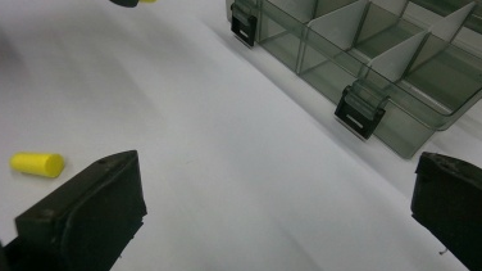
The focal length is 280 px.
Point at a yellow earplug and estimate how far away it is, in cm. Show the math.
Position in the image: (42, 165)
Opposite edges: (36, 173), (37, 152)
Apparent size = √((37 - 36)² + (173 - 152)²) = 21 px
Real size ≈ 1.1 cm
Distance = focal length × real size / apparent size = 280 × 1.1 / 21 = 14.7 cm
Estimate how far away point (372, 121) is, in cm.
16.1
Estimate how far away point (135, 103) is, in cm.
18.8
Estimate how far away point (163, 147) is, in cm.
16.8
